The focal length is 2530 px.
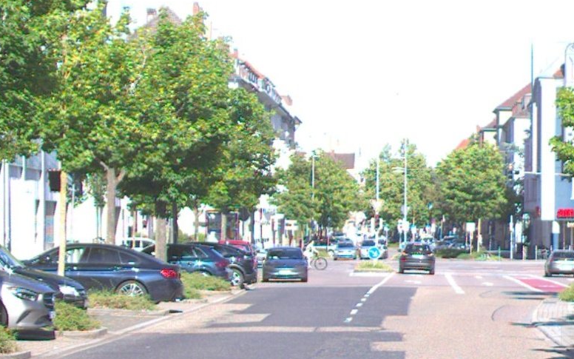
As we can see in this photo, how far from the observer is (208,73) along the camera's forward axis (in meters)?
63.6

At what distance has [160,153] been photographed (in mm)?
63608

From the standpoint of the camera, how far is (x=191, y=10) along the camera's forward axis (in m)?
75.1

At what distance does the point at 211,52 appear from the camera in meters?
63.4

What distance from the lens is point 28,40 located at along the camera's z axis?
39768 mm

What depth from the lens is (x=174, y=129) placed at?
6322 cm
